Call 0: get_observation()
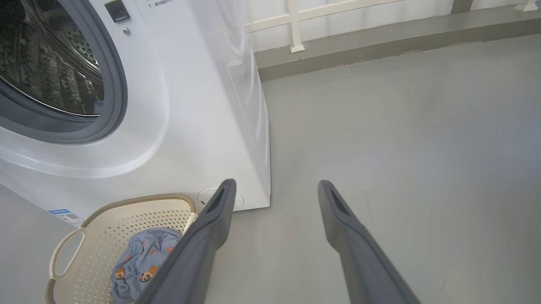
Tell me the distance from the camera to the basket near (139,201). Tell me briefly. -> Depth: 0.473 m.
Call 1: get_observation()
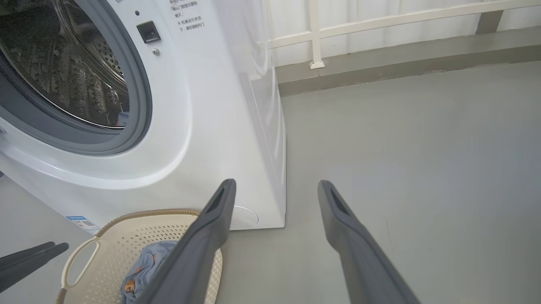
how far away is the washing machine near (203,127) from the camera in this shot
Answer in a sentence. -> The camera is 0.312 m from the washing machine near (203,127).
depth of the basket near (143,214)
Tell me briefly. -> About 0.476 m from the camera.
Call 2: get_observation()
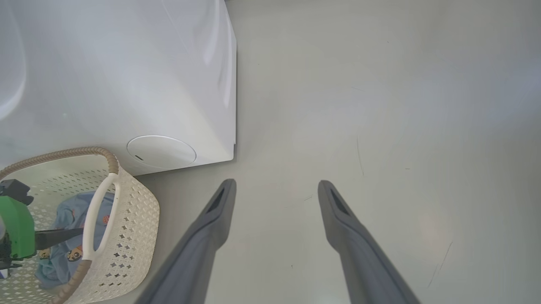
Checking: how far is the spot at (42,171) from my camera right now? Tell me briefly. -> Maybe 0.342 m.
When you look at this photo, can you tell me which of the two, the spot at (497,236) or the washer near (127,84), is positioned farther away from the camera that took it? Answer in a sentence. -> The spot at (497,236) is further.
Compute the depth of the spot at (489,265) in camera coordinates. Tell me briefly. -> Somewhere near 0.257 m.
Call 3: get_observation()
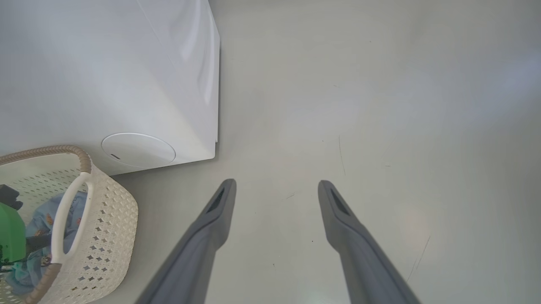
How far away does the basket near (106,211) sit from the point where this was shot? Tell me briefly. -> Roughly 0.286 m.
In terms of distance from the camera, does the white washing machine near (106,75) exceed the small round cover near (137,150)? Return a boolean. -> False
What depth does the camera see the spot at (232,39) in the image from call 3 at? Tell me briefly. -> 0.587 m.
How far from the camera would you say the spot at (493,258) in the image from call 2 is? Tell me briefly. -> 0.259 m.
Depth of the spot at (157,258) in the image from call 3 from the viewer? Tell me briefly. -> Roughly 0.326 m from the viewpoint.
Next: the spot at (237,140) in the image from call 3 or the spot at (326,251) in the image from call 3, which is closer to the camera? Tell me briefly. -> the spot at (326,251) in the image from call 3
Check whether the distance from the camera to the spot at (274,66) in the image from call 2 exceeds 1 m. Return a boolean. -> False
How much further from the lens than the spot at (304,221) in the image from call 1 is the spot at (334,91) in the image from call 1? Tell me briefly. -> by 0.446 m
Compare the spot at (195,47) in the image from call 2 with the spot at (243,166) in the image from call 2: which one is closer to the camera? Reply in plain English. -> Going with the spot at (195,47) in the image from call 2.
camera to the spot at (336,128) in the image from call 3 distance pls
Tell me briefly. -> 0.395 m, roughly.
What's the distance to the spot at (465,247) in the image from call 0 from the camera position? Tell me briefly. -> 0.378 m.
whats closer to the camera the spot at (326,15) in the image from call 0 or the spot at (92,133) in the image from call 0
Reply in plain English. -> The spot at (92,133) in the image from call 0, by the look of it.
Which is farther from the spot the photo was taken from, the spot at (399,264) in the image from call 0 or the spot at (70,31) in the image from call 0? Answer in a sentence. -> The spot at (70,31) in the image from call 0, it's more distant.
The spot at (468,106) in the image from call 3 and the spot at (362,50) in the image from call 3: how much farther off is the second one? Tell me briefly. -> Close to 0.112 m.
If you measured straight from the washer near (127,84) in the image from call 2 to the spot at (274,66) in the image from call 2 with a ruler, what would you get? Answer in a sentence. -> It's about 0.370 m.
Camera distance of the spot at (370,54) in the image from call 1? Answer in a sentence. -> It's 1.019 m away.
